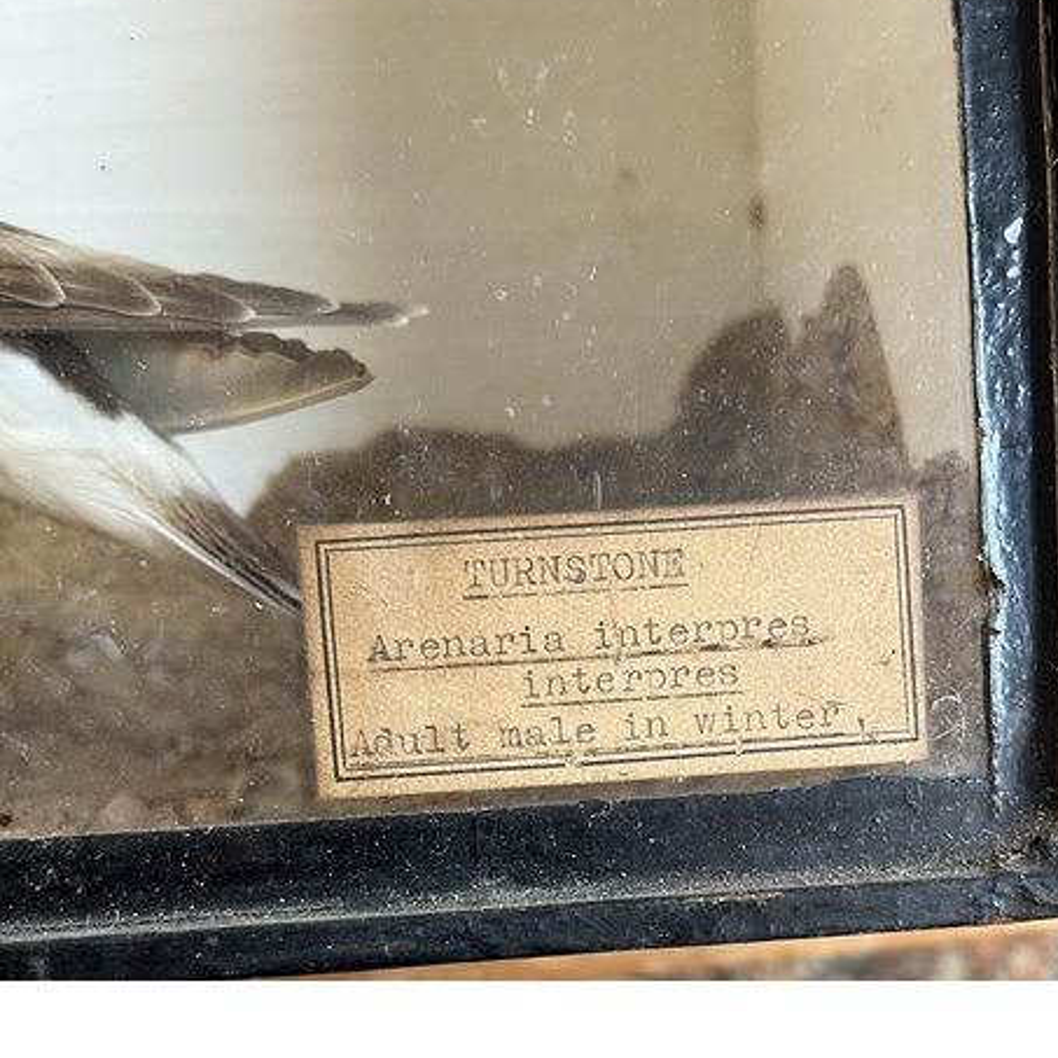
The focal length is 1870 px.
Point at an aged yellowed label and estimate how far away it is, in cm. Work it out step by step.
Location: (615, 645)
Edges: (311, 664), (919, 631)
Apparent size = √((919 - 311)² + (664 - 631)²) = 609 px
Actual size ≈ 6.2 cm
Distance = focal length × actual size / apparent size = 1870 × 6.2 / 609 = 19.0 cm
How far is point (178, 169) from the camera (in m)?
0.192
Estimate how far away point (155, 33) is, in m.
0.193
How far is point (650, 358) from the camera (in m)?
0.193
